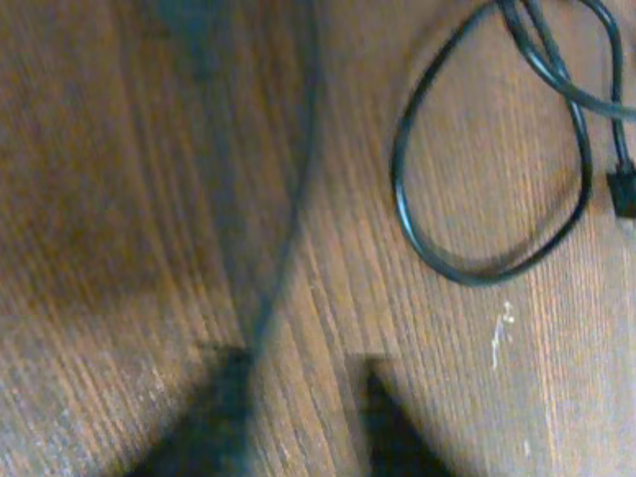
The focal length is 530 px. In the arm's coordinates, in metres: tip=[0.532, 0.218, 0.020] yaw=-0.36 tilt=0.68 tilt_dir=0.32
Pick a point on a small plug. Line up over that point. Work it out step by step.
Small plug: pixel (628, 181)
Where the gripper would land: (233, 334)
Offset right in the picture ~ 0.145 m
Offset up in the picture ~ 0.034 m
Picture right, in the arm's axes = (cos(yaw), sin(yaw)) = (cos(-0.36), sin(-0.36)) = (0.936, -0.352)
Picture up, in the arm's axes = (-sin(yaw), cos(yaw)) = (0.352, 0.936)
Move = offset right * picture right + offset up * picture up = 0.145 * (0.936, -0.352) + 0.034 * (0.352, 0.936) = (0.148, -0.019) m
Target = tip + move = (0.532, 0.218) + (0.148, -0.019) = (0.680, 0.199) m
Distance to move = sqrt(0.148**2 + (-0.019)**2) = 0.149 m
Lined up before moving (within 0.02 m)? 0.149 >= 0.02, so no
